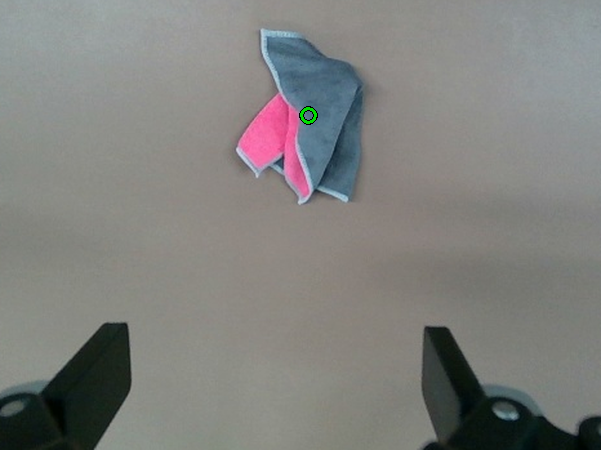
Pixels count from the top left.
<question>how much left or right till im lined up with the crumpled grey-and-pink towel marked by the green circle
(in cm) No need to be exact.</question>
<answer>Right 1 cm</answer>
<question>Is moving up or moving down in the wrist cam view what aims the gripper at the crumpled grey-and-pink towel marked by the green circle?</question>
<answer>Up</answer>
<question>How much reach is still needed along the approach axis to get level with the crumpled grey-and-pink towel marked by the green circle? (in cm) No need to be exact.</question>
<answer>Roughly 38 cm</answer>
